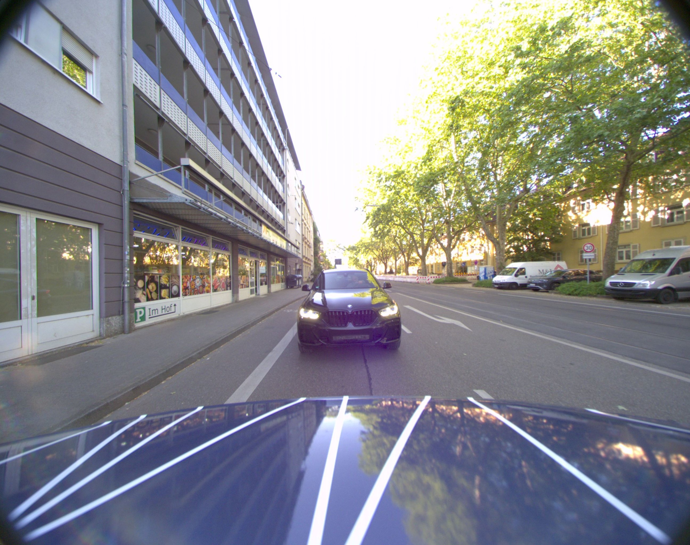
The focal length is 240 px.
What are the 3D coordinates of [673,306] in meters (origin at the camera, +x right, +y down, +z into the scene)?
(14.59, 1.40, 10.79)

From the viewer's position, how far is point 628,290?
37.5ft

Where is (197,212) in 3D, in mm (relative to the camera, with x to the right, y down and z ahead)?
(-3864, -1629, 6278)

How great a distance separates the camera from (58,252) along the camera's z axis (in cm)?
450

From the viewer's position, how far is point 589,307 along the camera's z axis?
10.5 meters

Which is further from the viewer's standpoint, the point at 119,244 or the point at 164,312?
the point at 164,312

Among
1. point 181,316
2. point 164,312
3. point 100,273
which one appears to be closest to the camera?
point 100,273

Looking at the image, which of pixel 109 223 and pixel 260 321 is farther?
pixel 260 321

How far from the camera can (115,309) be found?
17.9 feet

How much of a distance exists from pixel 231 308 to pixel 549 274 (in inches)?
868

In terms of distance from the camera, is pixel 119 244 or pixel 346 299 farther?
pixel 119 244

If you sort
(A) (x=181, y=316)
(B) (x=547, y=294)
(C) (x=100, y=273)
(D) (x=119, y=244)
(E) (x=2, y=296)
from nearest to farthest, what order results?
(E) (x=2, y=296) < (C) (x=100, y=273) < (D) (x=119, y=244) < (A) (x=181, y=316) < (B) (x=547, y=294)

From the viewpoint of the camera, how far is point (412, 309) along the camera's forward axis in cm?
1058

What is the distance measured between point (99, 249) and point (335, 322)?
5320 millimetres

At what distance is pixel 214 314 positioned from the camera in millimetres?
9490

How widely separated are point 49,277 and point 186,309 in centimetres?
406

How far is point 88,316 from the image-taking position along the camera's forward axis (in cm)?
499

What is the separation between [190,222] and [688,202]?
113ft

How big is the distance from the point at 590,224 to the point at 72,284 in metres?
39.2

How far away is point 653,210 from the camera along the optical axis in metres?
21.2

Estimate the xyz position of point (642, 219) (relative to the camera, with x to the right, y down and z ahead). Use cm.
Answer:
(2697, -505, 2204)

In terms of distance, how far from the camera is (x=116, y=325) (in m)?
5.48

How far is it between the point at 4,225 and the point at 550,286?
23.9 m
